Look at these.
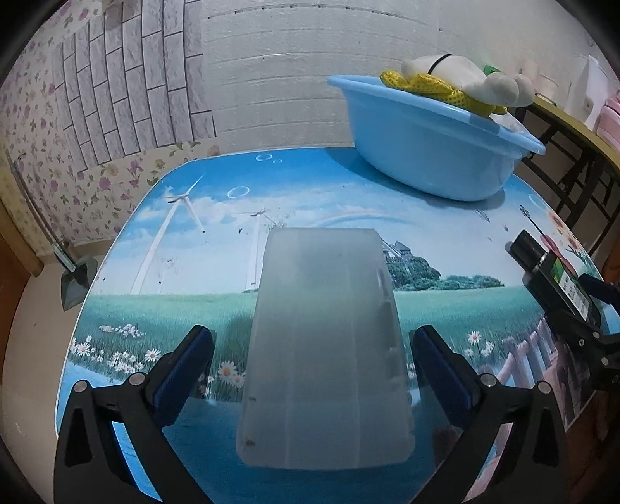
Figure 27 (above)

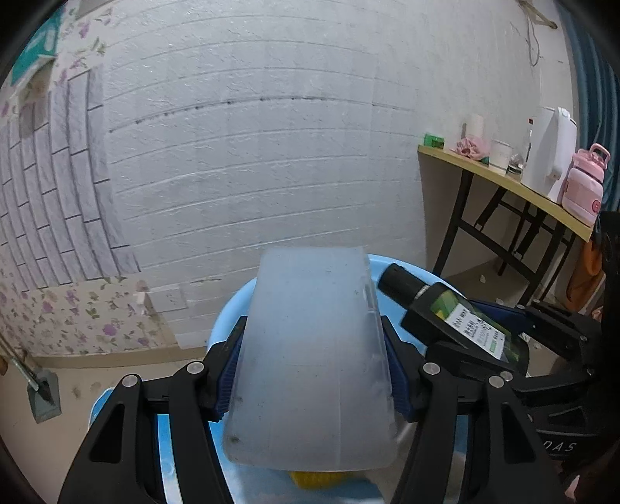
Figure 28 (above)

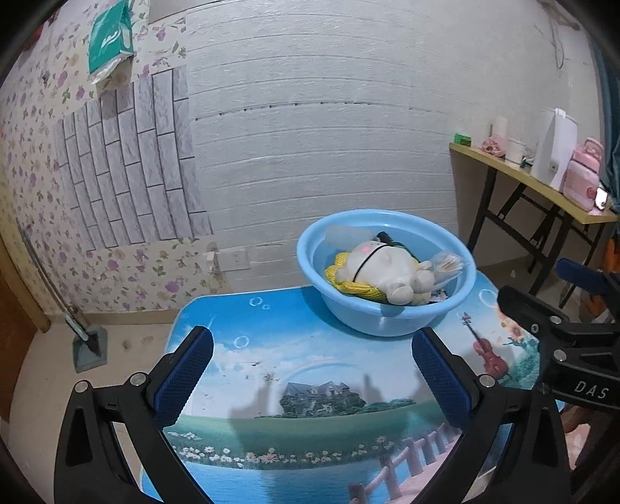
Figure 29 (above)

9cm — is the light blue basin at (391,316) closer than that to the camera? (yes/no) no
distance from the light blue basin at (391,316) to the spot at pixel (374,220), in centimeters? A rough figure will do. 23cm
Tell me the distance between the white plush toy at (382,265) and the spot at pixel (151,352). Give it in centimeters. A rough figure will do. 108cm
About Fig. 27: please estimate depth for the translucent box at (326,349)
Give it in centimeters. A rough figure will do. 9cm
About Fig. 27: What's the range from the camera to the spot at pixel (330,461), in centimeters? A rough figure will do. 6cm
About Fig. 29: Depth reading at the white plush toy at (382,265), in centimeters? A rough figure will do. 22cm
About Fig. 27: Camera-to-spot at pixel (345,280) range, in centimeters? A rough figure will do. 11cm
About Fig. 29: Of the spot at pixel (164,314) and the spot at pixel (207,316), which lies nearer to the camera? the spot at pixel (207,316)
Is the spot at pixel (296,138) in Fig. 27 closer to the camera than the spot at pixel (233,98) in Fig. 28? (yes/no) no
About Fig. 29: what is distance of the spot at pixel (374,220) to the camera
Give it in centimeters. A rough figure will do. 41cm
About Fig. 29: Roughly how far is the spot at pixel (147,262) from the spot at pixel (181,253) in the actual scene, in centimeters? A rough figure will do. 18cm
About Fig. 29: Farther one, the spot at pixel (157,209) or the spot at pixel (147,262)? the spot at pixel (147,262)
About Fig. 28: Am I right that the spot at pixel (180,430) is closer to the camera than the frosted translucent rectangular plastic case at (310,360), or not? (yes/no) yes
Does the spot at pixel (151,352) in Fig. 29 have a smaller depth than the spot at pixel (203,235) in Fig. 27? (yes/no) no
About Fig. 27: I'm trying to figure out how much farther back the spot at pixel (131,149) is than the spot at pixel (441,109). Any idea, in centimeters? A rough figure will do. 46cm
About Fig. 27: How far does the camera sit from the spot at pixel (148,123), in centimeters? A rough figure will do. 53cm
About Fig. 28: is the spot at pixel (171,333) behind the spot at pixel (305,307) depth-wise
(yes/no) yes
